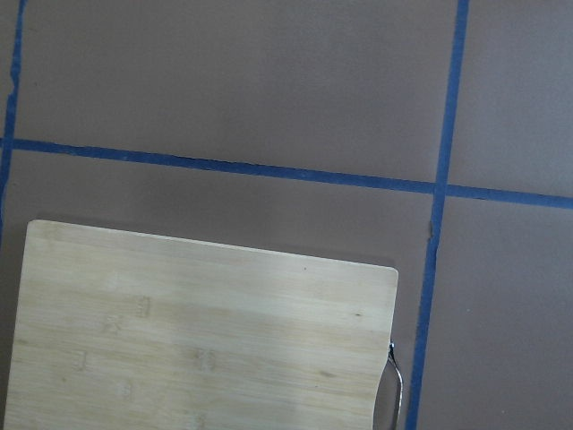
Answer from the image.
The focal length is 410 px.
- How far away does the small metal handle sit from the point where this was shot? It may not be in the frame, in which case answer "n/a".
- It's about 0.37 m away.
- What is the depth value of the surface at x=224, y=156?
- 0.38 m or so.
